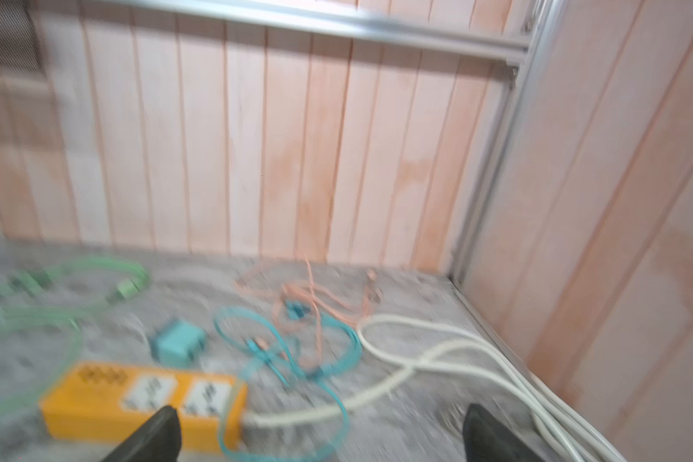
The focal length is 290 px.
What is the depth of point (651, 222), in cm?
31.5
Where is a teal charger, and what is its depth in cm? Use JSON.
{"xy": [179, 341], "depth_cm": 33.4}
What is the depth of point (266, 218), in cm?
58.0
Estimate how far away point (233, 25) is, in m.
0.466
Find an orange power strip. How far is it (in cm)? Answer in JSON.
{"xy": [106, 397], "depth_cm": 25.8}
